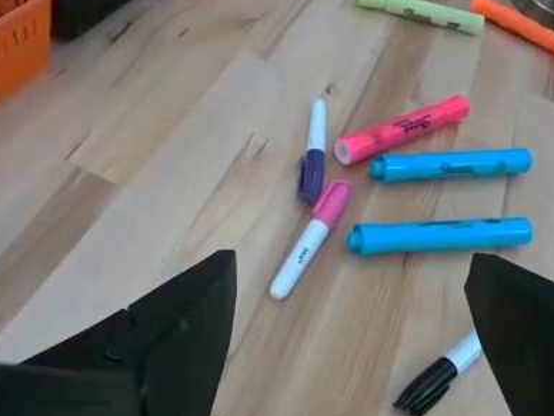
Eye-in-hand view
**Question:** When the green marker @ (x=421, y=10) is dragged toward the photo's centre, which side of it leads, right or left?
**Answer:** left

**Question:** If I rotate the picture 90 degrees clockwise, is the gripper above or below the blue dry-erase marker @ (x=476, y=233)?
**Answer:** above

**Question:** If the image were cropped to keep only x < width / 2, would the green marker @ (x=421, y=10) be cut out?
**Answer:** yes

